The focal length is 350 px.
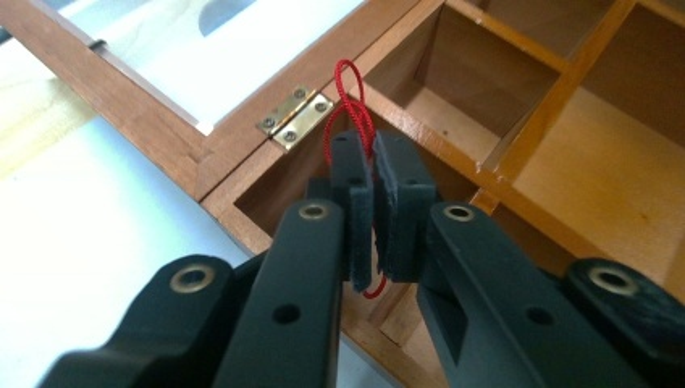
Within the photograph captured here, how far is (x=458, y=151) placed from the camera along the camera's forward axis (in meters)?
0.118

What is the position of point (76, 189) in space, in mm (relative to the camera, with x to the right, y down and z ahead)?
(-121, -2, 158)

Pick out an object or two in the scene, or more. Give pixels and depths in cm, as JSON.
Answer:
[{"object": "brass hinge", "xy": [294, 118], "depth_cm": 12.0}]

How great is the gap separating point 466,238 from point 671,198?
174mm

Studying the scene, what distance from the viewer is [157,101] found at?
0.416 ft

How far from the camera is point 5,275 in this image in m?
0.142

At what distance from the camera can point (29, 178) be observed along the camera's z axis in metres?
0.158

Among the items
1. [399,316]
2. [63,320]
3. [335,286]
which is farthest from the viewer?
[63,320]

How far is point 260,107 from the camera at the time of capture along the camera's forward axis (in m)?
0.123

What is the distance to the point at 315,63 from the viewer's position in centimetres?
13.2

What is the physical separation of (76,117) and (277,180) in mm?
149

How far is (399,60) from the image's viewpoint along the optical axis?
149 mm

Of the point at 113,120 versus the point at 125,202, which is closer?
the point at 113,120

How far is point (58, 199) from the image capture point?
6.13 inches

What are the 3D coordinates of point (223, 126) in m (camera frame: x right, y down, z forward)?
(-0.041, -0.023, 0.119)

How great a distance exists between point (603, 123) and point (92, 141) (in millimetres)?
264

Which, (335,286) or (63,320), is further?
(63,320)

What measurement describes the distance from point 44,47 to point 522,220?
0.649ft
